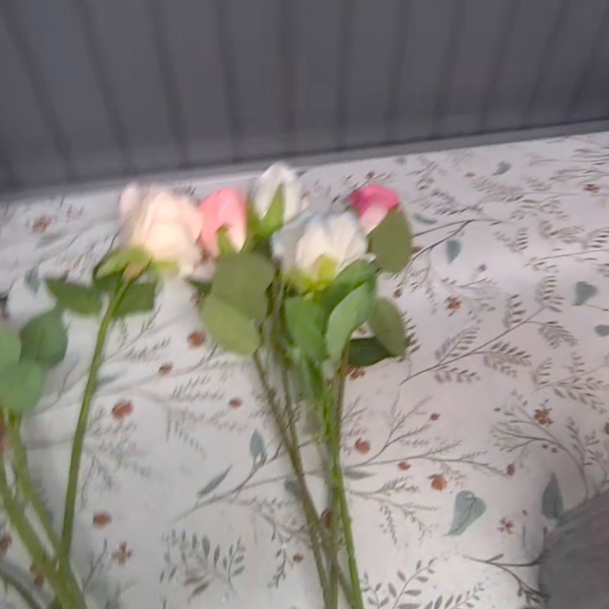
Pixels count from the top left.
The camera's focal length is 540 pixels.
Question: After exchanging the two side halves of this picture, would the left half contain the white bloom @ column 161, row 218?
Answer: No.

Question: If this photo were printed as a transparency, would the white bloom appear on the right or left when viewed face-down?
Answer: Right.

